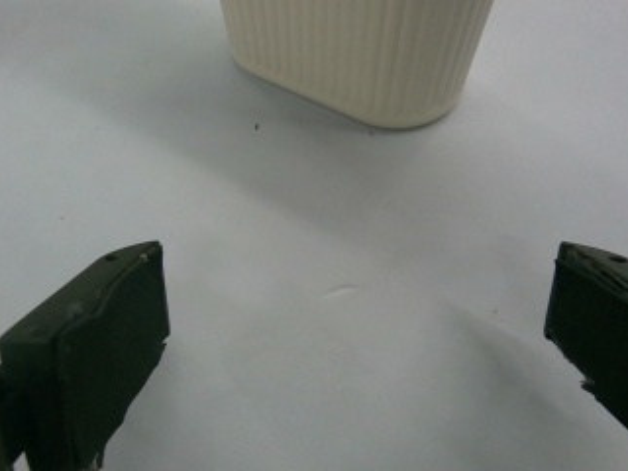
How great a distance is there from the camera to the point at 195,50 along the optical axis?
0.181 m

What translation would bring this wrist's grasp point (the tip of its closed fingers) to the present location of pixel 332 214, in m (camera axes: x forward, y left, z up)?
(0.024, 0.004, 0.013)

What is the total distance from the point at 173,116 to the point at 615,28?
190 millimetres

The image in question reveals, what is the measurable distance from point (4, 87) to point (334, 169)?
0.139 m

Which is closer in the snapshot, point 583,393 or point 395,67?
point 583,393

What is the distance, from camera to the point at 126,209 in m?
0.139

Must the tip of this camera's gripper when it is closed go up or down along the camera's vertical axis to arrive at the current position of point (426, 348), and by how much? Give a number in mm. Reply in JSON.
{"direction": "down", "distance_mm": 24}

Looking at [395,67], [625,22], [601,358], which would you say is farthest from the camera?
[625,22]

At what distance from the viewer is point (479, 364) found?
111mm

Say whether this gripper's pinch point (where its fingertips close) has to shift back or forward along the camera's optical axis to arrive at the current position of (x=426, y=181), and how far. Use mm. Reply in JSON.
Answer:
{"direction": "forward", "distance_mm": 29}

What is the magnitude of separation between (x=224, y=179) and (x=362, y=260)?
0.054m

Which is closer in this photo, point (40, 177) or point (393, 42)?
point (393, 42)

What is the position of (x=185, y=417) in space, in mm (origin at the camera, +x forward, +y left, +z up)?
(106, 32, -45)

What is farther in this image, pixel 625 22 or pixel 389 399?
pixel 625 22

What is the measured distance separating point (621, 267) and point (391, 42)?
87 millimetres

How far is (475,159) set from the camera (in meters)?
0.146

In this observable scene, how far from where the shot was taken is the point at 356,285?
0.404ft

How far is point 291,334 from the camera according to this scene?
11.6 cm

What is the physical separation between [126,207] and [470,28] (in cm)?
12.2

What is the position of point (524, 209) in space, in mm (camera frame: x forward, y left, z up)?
(135, -68, 8)

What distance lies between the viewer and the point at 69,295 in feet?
0.223

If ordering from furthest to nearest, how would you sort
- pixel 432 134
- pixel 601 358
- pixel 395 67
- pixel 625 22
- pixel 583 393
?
pixel 625 22, pixel 432 134, pixel 395 67, pixel 583 393, pixel 601 358

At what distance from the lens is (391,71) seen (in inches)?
5.27

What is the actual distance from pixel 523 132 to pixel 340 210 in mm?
75

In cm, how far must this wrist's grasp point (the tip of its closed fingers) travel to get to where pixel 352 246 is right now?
1.8

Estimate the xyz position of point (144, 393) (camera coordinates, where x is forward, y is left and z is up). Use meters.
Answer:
(0.109, 0.043, -0.040)

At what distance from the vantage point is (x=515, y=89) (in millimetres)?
164
